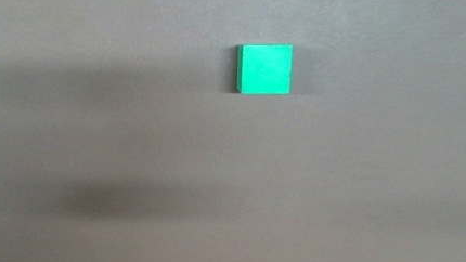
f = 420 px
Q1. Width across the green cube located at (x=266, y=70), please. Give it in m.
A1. approximately 0.040m

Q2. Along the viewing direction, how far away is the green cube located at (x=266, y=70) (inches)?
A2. approximately 12.0in

